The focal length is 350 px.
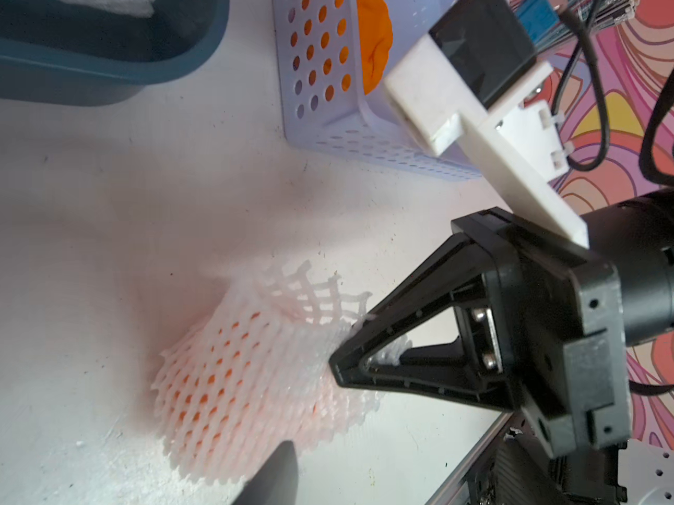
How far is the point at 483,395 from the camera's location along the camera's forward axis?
139 millimetres

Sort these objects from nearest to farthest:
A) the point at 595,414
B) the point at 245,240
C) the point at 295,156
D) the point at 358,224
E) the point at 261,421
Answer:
the point at 595,414 < the point at 261,421 < the point at 245,240 < the point at 295,156 < the point at 358,224

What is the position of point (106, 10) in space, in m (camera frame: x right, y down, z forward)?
(-0.098, -0.099, 0.177)

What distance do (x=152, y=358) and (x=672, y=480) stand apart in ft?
1.430

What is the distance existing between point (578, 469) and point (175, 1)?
1.600 ft

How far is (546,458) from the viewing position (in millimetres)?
374

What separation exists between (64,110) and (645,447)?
1.665 ft

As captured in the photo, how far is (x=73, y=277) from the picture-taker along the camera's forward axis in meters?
0.172

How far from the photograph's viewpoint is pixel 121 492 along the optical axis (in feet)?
0.572

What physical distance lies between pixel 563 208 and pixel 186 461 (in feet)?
0.608

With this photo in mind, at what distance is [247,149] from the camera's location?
0.760 ft

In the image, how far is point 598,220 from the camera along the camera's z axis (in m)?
0.134

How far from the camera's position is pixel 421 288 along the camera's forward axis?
0.142m

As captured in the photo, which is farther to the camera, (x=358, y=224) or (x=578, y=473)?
(x=578, y=473)

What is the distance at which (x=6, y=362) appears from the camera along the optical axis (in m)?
0.157

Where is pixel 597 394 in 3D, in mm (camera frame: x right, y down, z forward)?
(87, 45, 103)

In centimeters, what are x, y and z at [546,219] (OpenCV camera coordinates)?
(7.9, -1.2, 12.0)

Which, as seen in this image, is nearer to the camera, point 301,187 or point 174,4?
point 174,4

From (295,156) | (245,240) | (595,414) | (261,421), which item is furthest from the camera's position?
(295,156)

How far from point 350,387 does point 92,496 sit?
0.117m

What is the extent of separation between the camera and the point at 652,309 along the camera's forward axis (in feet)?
0.377

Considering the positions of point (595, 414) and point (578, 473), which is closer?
point (595, 414)

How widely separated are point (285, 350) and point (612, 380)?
0.126 m
